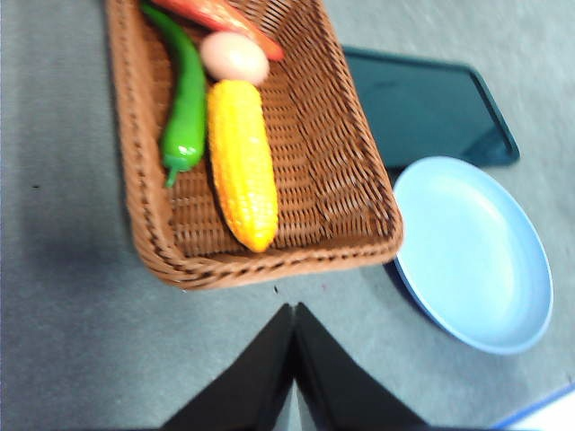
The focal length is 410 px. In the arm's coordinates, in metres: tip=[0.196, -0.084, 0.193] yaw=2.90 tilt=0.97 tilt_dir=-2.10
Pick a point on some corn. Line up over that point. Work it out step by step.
Corn: at (241, 162)
Spot straight below the gripper: (193, 397)
Offset right in the image ≈ 0.003 m
Offset up in the image ≈ 0.146 m
Image right, in the arm's axes = (cos(yaw), sin(yaw)) = (cos(2.90), sin(2.90)) = (-0.971, 0.239)
Image up, in the arm's axes = (-sin(yaw), cos(yaw)) = (-0.239, -0.971)
Move = offset right × image right + offset up × image up = 0.003 × (-0.971, 0.239) + 0.146 × (-0.239, -0.971) = (-0.038, -0.141) m
New position = tip + move = (0.196, -0.084) + (-0.038, -0.141) = (0.158, -0.225) m
Length of the move = √((-0.038)² + (-0.141)²) = 0.146 m
Already lined up (within 0.02 m)? 0.146 ≥ 0.02, so no
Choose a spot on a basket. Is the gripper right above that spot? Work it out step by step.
Basket: at (341, 180)
Spot straight below the gripper: (193, 397)
Offset right in the image ≈ 0.096 m
Offset up in the image ≈ 0.170 m
Image right, in the arm's axes = (cos(yaw), sin(yaw)) = (cos(2.90), sin(2.90)) = (-0.971, 0.239)
Image up, in the arm's axes = (-sin(yaw), cos(yaw)) = (-0.239, -0.971)
Move = offset right × image right + offset up × image up = 0.096 × (-0.971, 0.239) + 0.170 × (-0.239, -0.971) = (-0.134, -0.142) m
New position = tip + move = (0.196, -0.084) + (-0.134, -0.142) = (0.062, -0.226) m
Length of the move = √((-0.134)² + (-0.142)²) = 0.195 m
Lined up (within 0.02 m)? 0.195 ≥ 0.02, so no
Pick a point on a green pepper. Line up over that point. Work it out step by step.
Green pepper: at (186, 102)
Spot straight below the gripper: (193, 397)
Offset right in the image ≈ -0.041 m
Offset up in the image ≈ 0.194 m
Image right, in the arm's axes = (cos(yaw), sin(yaw)) = (cos(2.90), sin(2.90)) = (-0.971, 0.239)
Image up, in the arm's axes = (-sin(yaw), cos(yaw)) = (-0.239, -0.971)
Move = offset right × image right + offset up × image up = -0.041 × (-0.971, 0.239) + 0.194 × (-0.239, -0.971) = (-0.007, -0.198) m
New position = tip + move = (0.196, -0.084) + (-0.007, -0.198) = (0.189, -0.282) m
Length of the move = √((-0.007)² + (-0.198)²) = 0.198 m
Already lined up (within 0.02 m)? 0.198 ≥ 0.02, so no
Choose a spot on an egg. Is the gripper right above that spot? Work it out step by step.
Egg: at (235, 57)
Spot straight below the gripper: (193, 397)
Offset right in the image ≈ -0.009 m (as if seen from straight overhead; perspective puts the point's pixel right of the landing spot)
Offset up in the image ≈ 0.252 m
Image right, in the arm's axes = (cos(yaw), sin(yaw)) = (cos(2.90), sin(2.90)) = (-0.971, 0.239)
Image up, in the arm's axes = (-sin(yaw), cos(yaw)) = (-0.239, -0.971)
Move = offset right × image right + offset up × image up = -0.009 × (-0.971, 0.239) + 0.252 × (-0.239, -0.971) = (-0.051, -0.247) m
New position = tip + move = (0.196, -0.084) + (-0.051, -0.247) = (0.145, -0.331) m
Length of the move = √((-0.051)² + (-0.247)²) = 0.252 m
Lined up (within 0.02 m)? 0.252 ≥ 0.02, so no
